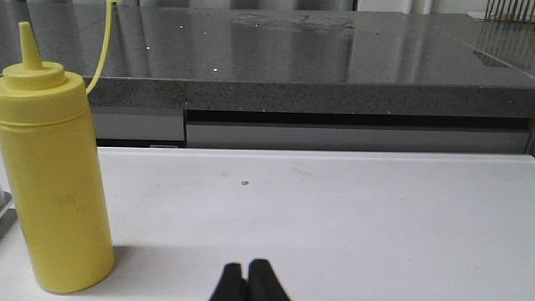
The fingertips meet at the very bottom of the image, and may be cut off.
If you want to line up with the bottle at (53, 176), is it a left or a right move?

Left

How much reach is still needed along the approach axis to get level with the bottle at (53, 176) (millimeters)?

183 millimeters

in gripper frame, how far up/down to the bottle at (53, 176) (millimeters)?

36 millimeters down

